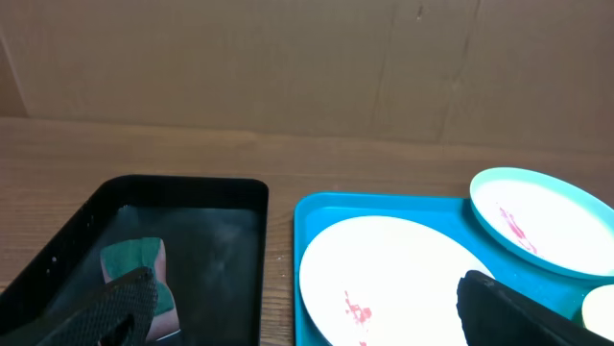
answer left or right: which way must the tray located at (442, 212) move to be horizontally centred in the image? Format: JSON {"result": "left"}
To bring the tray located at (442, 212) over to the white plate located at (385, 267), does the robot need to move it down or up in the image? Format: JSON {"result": "down"}
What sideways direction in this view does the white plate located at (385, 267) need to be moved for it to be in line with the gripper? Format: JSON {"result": "left"}
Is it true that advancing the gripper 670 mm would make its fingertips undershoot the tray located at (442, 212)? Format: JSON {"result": false}
